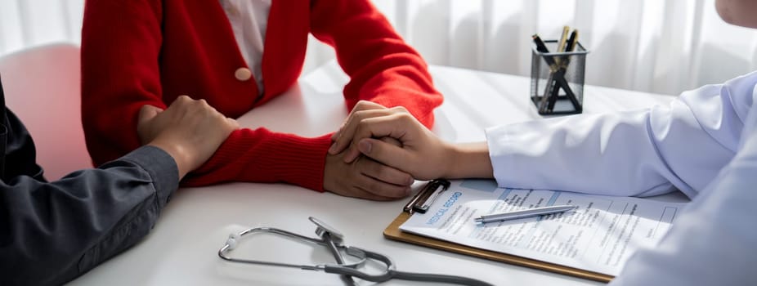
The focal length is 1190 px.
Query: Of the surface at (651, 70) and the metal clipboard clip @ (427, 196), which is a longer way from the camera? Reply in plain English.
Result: The surface at (651, 70) sits farther back.
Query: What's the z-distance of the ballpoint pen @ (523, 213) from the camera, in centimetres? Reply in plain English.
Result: About 141 cm.
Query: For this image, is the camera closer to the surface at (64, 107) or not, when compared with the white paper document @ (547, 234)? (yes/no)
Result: no
